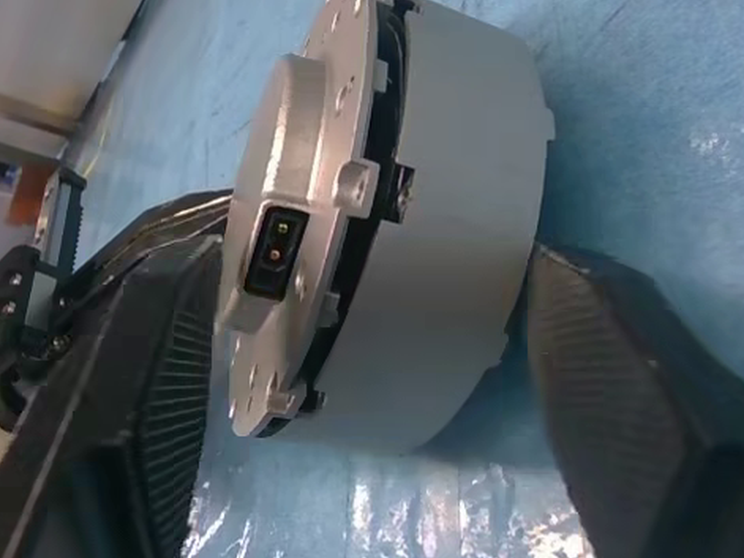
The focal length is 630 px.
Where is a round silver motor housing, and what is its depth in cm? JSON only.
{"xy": [389, 190], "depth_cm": 9.6}
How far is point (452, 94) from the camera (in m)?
0.104
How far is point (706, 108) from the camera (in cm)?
10.2
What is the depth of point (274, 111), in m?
0.120
